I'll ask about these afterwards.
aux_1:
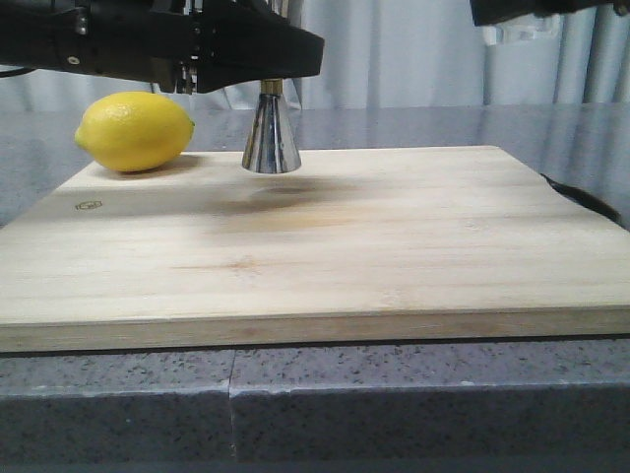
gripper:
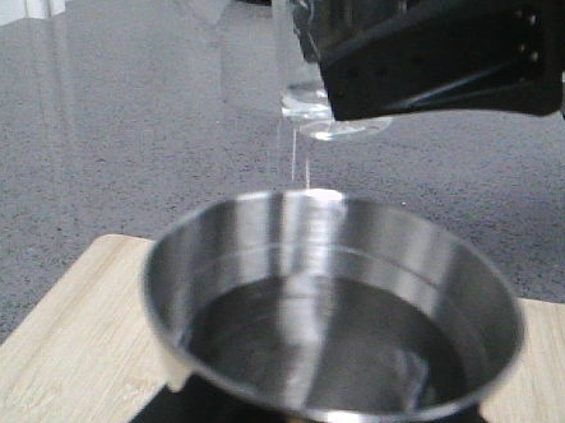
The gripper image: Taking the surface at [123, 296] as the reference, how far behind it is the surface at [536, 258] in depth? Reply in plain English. Just about 0.085 m.
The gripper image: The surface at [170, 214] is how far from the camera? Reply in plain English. About 0.398 m.
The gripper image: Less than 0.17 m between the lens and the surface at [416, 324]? Yep
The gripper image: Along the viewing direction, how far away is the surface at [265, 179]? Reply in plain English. The surface at [265, 179] sits about 0.448 m away.
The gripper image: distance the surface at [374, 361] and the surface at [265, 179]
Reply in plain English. Looks like 0.361 m.
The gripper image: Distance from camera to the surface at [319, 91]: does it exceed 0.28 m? Nope
